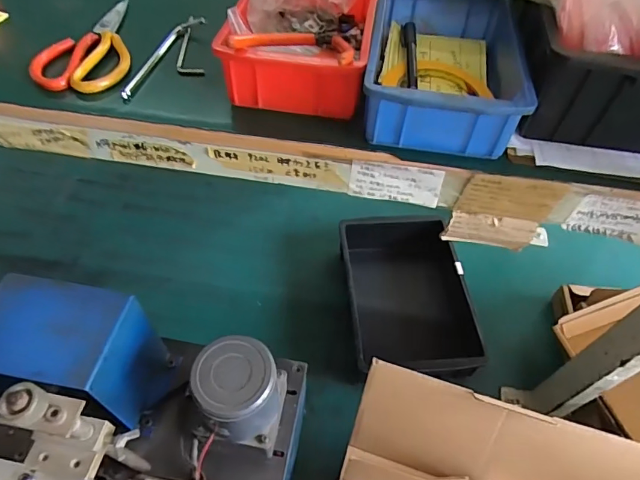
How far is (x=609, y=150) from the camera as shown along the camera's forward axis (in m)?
0.389

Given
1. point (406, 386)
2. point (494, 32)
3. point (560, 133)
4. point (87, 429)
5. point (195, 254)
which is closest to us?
point (87, 429)

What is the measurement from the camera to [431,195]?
1.360ft

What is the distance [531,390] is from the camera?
704 mm

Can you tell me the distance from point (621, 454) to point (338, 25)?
22.57 inches

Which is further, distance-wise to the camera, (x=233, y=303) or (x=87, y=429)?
(x=233, y=303)

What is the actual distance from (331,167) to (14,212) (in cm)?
82.5

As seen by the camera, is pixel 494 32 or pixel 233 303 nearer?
pixel 494 32

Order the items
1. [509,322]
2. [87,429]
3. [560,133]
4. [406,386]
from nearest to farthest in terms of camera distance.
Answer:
1. [87,429]
2. [560,133]
3. [406,386]
4. [509,322]

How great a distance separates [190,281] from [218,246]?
0.095 metres

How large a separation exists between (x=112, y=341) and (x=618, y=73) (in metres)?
0.472

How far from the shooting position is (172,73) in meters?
0.456

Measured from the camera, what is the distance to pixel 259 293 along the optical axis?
2.737ft

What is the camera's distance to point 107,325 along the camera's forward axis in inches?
15.95

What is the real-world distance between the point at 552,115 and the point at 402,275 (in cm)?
47.0

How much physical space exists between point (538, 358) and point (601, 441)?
266 millimetres

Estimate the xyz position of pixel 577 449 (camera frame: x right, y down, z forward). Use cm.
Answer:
(29.7, 24.1, 50.8)

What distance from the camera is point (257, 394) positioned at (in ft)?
1.264

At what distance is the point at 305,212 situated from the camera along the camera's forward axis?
93.7cm

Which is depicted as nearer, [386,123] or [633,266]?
[386,123]

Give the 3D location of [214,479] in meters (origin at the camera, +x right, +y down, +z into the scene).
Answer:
(-0.108, 0.244, 0.449)

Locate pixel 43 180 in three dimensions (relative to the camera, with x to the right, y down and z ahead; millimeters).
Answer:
(-612, -131, 973)

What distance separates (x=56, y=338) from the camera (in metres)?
0.410
